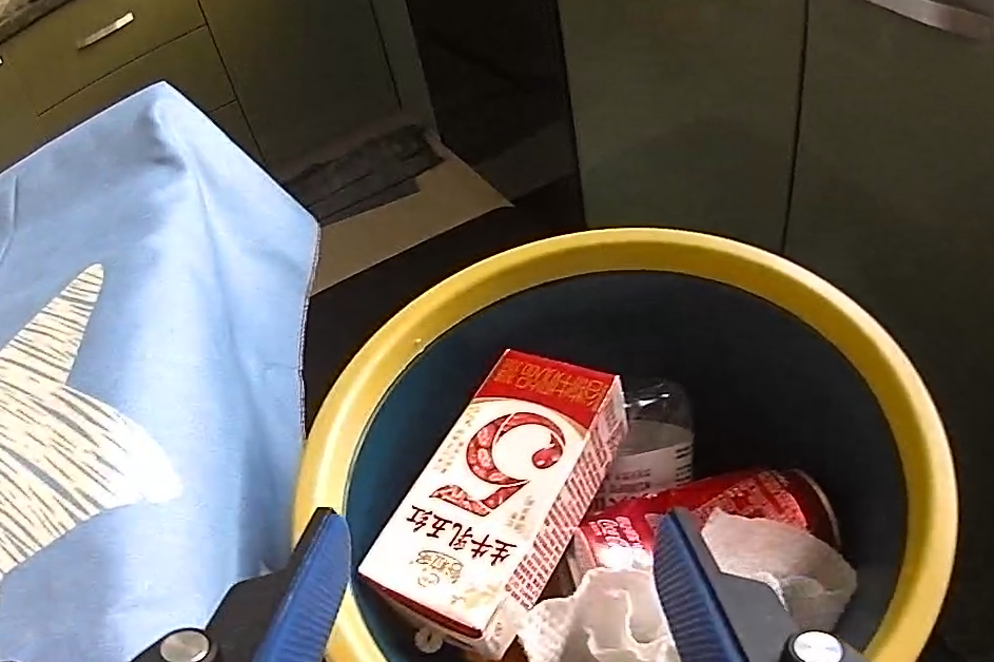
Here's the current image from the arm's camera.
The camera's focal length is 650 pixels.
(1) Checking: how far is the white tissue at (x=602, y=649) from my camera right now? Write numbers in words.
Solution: two hundred one millimetres
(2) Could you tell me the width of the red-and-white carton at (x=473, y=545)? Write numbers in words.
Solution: fifty-nine millimetres
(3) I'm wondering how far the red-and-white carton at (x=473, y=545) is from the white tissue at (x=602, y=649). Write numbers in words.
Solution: fifty-seven millimetres
